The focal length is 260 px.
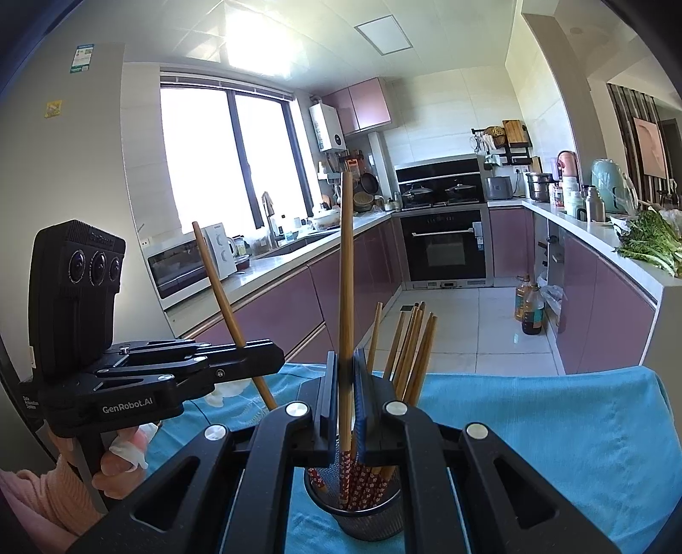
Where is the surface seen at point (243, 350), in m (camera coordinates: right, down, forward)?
(-0.052, 0.029, 0.130)

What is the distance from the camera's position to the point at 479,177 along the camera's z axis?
6.685 feet

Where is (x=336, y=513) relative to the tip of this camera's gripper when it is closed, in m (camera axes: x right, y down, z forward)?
(-0.005, 0.116, 0.006)

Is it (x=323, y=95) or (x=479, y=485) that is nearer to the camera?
(x=479, y=485)

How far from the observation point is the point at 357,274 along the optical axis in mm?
1696

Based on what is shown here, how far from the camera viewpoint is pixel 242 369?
123 millimetres

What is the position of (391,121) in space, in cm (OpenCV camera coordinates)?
(48.5, -169.6, 211.5)

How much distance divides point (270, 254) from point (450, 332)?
50.58 inches

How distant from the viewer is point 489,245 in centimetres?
195.7

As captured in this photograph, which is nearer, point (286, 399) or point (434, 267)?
point (286, 399)

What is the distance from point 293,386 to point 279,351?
0.292 metres

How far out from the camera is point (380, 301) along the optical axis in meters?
2.029

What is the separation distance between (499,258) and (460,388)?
208.4 centimetres

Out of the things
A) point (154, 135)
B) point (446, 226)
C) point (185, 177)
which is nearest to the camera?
point (154, 135)

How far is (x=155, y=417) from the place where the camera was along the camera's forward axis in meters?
0.077

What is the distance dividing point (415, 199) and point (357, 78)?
139.0 centimetres

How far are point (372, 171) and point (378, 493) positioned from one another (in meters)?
2.911

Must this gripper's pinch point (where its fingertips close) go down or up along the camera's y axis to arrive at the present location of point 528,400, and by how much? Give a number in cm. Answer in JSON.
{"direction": "down", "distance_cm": 9.7}

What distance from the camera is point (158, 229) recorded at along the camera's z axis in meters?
1.012

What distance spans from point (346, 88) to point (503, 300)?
8.350 ft

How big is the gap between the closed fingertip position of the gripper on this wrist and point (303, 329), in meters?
1.054

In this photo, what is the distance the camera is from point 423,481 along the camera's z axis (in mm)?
47

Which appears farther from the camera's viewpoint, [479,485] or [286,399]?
[286,399]

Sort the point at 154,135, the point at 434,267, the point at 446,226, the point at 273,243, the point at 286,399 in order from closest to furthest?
the point at 286,399
the point at 154,135
the point at 273,243
the point at 446,226
the point at 434,267

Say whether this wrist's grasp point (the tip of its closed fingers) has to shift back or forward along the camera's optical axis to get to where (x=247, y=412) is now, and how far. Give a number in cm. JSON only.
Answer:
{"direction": "forward", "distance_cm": 25.0}

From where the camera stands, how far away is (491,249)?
196.1 centimetres

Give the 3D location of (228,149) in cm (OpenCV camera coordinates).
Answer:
(-80.1, -102.6, 151.0)
